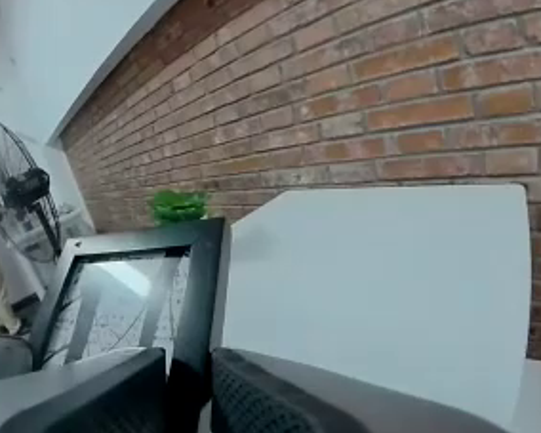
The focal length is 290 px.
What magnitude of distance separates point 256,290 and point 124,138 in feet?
4.419

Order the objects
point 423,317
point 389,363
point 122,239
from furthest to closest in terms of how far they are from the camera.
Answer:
point 423,317
point 389,363
point 122,239

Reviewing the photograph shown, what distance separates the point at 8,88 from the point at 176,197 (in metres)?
3.022

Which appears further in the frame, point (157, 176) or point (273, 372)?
point (157, 176)

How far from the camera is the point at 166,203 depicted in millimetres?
491

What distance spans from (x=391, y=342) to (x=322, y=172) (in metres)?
0.569

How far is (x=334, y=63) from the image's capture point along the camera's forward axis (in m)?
0.657

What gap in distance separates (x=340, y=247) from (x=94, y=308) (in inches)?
16.95

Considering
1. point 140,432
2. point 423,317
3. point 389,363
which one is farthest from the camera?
point 423,317

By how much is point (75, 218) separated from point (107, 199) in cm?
30.9

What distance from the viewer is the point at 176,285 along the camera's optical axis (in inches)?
4.77

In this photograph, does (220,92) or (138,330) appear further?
(220,92)

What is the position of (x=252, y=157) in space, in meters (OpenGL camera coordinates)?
(-0.055, 0.191, -0.934)

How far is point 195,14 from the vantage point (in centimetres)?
80.5

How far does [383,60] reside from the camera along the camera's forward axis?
0.592m

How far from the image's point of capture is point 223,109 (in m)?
0.918

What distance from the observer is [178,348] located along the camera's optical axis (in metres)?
0.109

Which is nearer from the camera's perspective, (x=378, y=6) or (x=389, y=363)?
(x=389, y=363)

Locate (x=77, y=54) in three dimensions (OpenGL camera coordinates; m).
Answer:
(-0.909, 0.825, -1.103)

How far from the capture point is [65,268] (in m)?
0.129

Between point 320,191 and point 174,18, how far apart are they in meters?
0.770

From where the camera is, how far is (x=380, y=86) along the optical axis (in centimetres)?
62.3

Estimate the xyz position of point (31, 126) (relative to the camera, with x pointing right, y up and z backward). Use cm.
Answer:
(-231.3, 92.4, -215.7)
